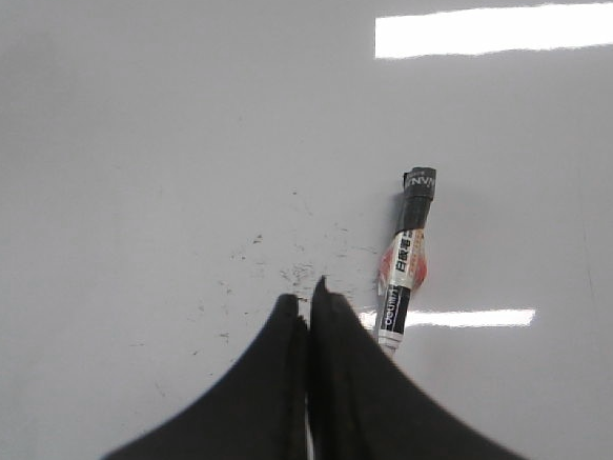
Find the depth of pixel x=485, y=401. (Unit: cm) Estimated at 32.3 cm.
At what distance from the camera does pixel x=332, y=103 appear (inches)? 14.8 in, roughly.
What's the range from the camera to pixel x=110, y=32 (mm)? I'd say 401 mm.
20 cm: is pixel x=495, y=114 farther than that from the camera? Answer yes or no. Yes
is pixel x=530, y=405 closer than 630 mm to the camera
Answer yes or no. Yes
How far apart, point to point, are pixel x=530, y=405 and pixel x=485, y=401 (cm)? My estimate is 2.7 cm.
